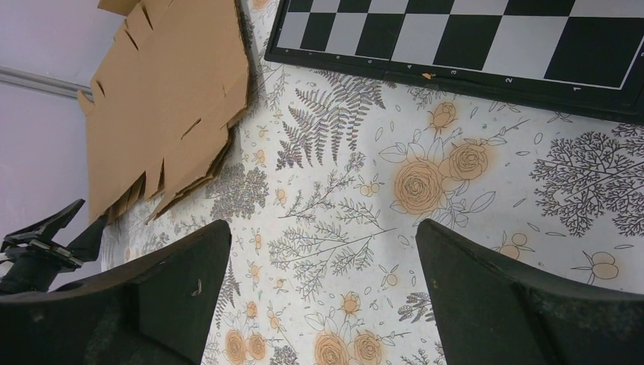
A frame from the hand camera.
Give the along-axis distance from the fingertip plane to the checkered board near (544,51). Close to 10.0 cm.
Is it a move to the right to line the TCP up with the checkered board? (yes/no) yes
